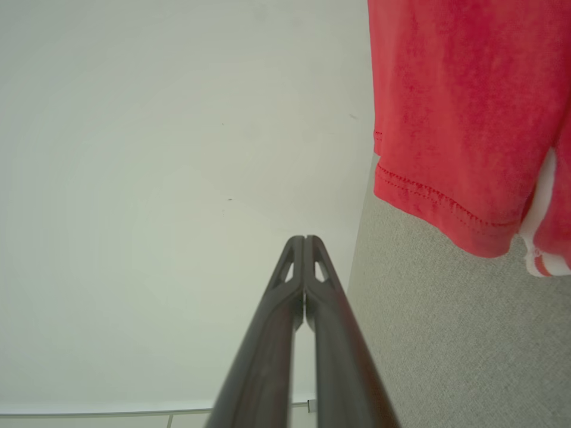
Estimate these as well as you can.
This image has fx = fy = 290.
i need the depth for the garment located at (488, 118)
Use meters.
0.100 m
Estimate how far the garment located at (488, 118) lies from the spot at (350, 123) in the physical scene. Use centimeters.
46.6 cm
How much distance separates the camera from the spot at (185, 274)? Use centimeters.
72.7 cm
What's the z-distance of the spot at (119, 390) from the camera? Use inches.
33.8 in
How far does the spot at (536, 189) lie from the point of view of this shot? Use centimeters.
10.4 cm
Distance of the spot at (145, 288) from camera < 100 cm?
yes
